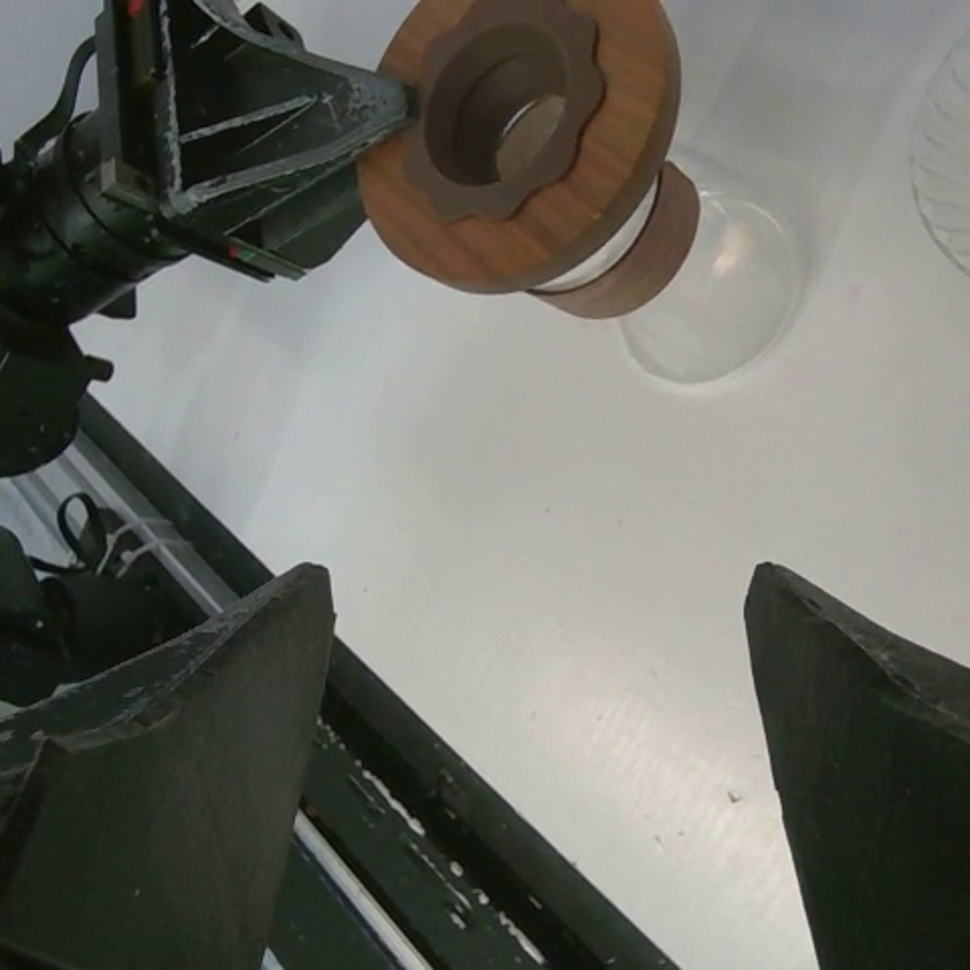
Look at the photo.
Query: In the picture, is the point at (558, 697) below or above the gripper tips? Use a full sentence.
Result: In the picture, the point at (558, 697) is below the gripper tips.
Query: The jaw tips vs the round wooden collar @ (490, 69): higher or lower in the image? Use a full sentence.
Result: In the image, the jaw tips appear lower than the round wooden collar @ (490, 69).
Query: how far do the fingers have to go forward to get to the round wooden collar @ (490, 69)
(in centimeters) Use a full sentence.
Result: Moving straight along its axis, the tool tip reaches the level of the round wooden collar @ (490, 69) after 16.8 cm.
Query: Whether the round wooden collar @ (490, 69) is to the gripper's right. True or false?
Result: false
